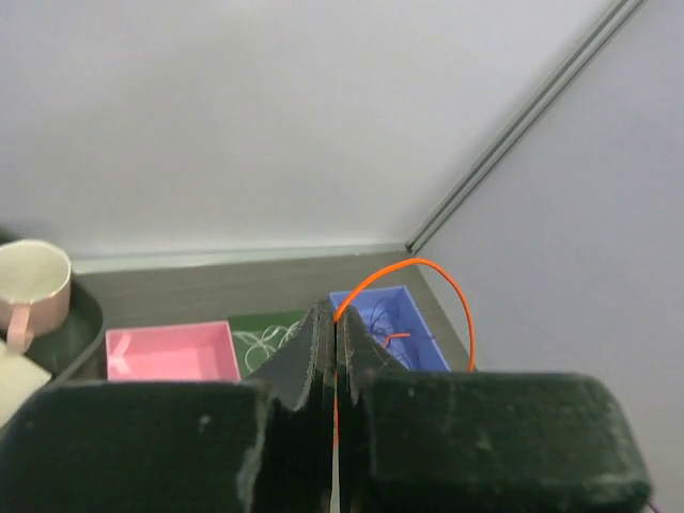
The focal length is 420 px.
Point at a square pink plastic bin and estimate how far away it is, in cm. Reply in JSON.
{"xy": [184, 352], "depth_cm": 59.3}
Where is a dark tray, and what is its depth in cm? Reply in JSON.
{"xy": [60, 352], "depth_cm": 52.3}
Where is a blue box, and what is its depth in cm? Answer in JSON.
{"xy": [388, 310], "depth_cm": 81.2}
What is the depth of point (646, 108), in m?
0.632
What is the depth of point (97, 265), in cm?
63.8
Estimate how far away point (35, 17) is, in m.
0.379
